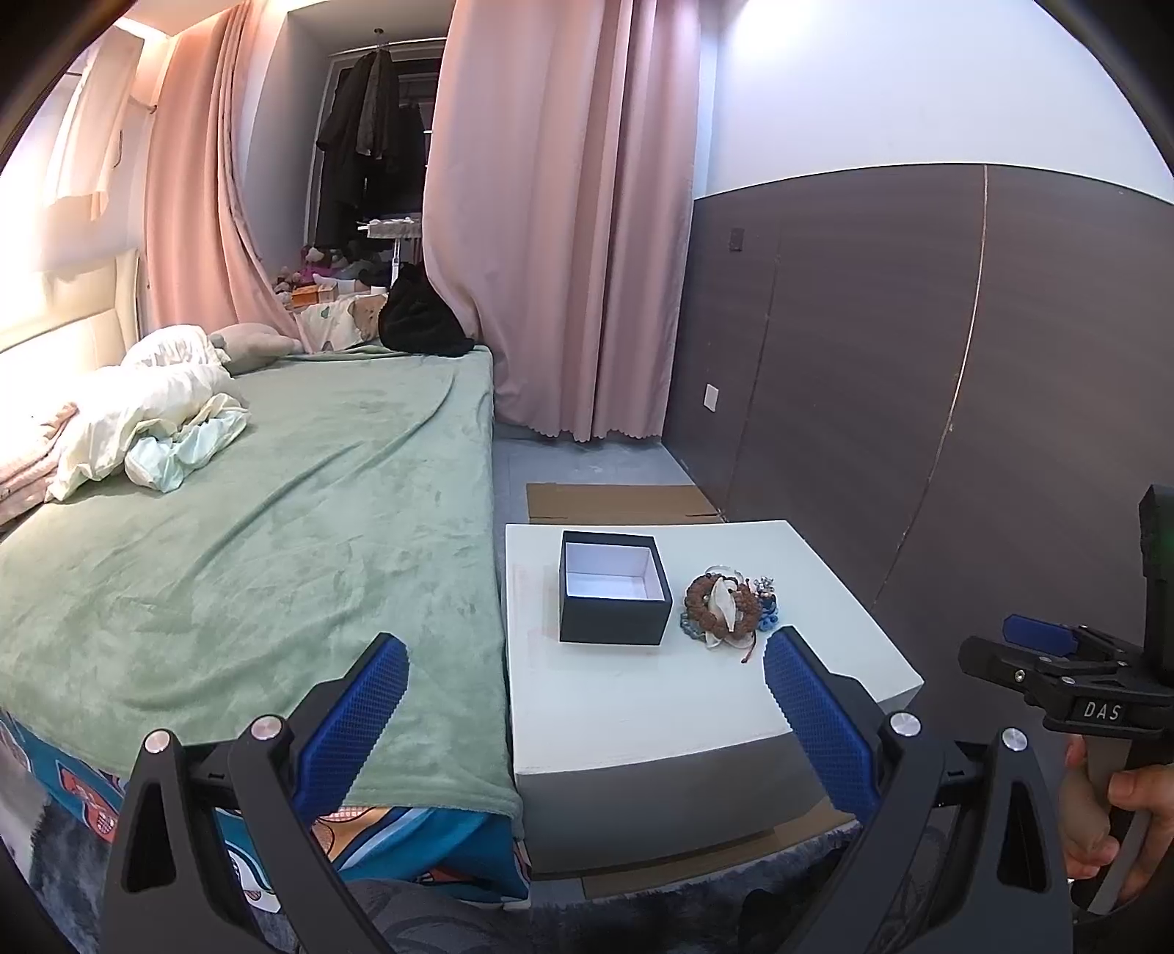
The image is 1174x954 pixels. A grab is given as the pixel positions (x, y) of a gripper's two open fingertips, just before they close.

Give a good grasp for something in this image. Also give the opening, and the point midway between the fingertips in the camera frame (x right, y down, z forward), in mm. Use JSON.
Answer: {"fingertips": [[632, 585], [674, 587]], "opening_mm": 47, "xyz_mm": [74, 92, 486]}

